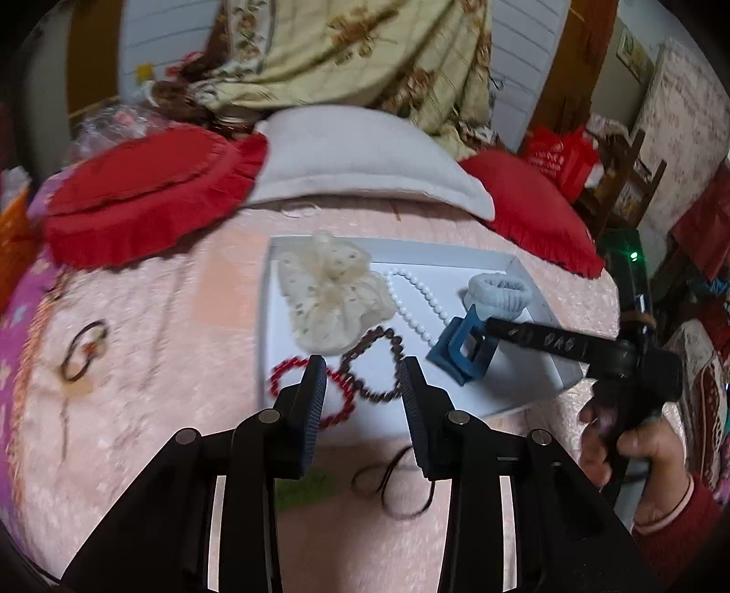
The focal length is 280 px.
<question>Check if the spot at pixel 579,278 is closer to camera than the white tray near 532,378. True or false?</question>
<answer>false</answer>
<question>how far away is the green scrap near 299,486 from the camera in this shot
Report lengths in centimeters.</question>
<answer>16.7 centimeters</answer>
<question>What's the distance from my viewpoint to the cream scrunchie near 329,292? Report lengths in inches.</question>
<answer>9.8 inches</answer>
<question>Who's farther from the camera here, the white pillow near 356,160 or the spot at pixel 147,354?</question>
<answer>the white pillow near 356,160</answer>
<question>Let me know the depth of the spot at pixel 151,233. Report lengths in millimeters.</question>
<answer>245 millimeters</answer>
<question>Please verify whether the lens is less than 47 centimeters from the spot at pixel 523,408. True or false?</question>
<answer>true</answer>
